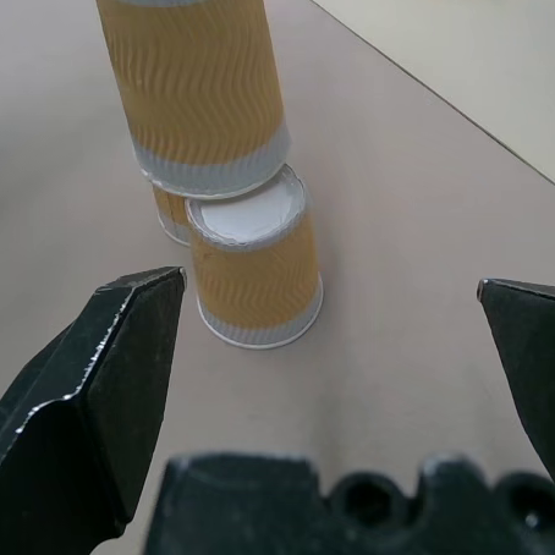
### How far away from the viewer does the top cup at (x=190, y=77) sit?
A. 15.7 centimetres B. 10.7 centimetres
A

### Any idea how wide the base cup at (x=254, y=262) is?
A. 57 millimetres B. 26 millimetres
A

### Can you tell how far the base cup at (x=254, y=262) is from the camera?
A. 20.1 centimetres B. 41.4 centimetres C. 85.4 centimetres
A

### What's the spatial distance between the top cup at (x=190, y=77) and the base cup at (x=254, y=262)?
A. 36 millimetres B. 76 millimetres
B

